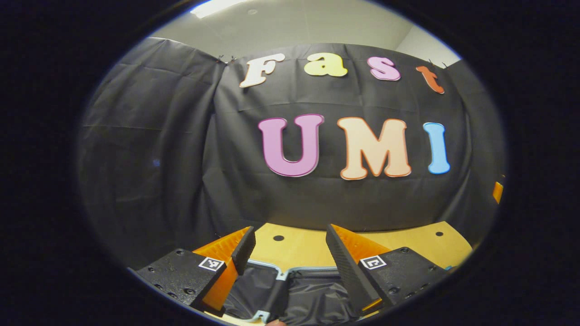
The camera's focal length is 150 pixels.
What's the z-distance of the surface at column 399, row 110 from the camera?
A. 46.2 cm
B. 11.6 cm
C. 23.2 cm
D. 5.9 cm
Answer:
A
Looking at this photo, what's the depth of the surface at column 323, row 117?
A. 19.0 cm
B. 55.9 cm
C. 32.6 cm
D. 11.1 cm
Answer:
B
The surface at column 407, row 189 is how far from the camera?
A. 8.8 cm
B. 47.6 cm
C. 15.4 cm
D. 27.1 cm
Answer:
B
